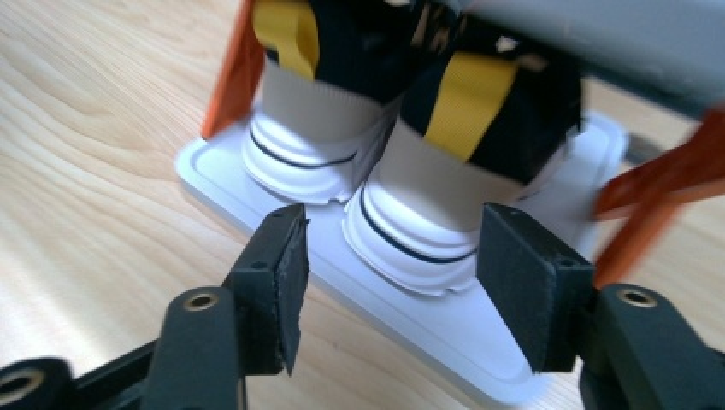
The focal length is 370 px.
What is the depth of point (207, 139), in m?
0.24
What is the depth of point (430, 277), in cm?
18.6
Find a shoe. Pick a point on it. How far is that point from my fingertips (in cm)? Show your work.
Where the fingertips would meet: pixel (391, 226), depth ≈ 11.2 cm
Shoe: pixel (476, 149), depth ≈ 14.6 cm
Ahead = object depth - fingertip depth = 14.6 - 11.2 = 3.4 cm
Right of the fingertips ≈ 3.6 cm
Down from the fingertips ≈ -2.8 cm
Distance = √(ahead² + right² + down²) = √(3.4² + 3.6² + (-2.8)²) = 5.7 cm
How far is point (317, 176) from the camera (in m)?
0.20
